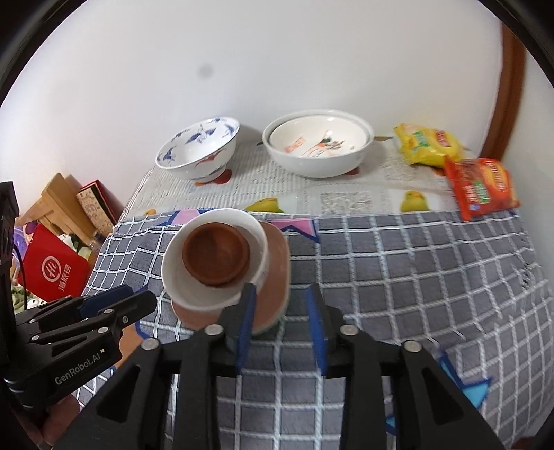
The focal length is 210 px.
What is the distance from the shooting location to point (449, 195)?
29.2 centimetres

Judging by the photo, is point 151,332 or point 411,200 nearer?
point 151,332

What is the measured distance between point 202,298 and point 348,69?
0.473m

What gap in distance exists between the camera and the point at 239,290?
20.5cm

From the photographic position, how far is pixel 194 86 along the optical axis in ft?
1.167

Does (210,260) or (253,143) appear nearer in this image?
(210,260)

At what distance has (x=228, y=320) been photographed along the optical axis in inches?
3.27

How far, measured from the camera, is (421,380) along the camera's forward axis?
0.150 ft

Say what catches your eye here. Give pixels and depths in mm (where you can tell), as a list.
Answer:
- yellow packet (429, 145): 315 mm
- red packet (481, 186)
- red bag (55, 270)

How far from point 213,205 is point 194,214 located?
41 millimetres

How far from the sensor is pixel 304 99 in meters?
0.386

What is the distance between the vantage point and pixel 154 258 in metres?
0.301

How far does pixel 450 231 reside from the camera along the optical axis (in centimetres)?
25.2

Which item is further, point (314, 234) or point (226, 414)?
point (314, 234)

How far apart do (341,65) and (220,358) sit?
0.484 metres

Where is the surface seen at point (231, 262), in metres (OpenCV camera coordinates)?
(-0.054, 0.028, 0.224)

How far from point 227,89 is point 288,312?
443mm

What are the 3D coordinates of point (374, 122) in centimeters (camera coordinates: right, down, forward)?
(21.5, -26.1, 40.9)
